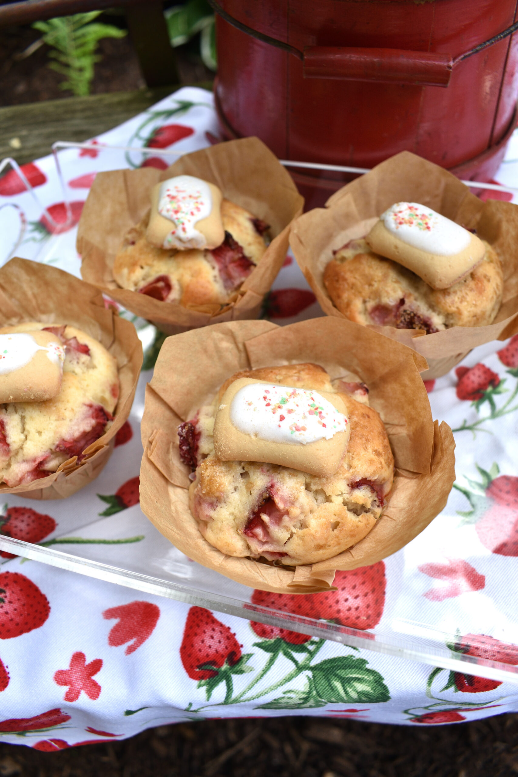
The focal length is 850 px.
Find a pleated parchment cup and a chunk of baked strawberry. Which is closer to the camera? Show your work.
Pleated parchment cup: pixel (275, 347), depth ≈ 33.4 cm
Chunk of baked strawberry: pixel (263, 525), depth ≈ 29.0 cm
Compare the depths: 29.0 < 33.4
Closer to the camera: chunk of baked strawberry
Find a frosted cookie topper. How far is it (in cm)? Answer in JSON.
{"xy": [282, 426], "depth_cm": 28.5}
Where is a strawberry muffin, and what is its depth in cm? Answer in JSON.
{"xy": [286, 491], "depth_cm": 29.3}
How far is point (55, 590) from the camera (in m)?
0.316
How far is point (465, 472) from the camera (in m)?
0.334
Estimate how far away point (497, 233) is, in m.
0.357
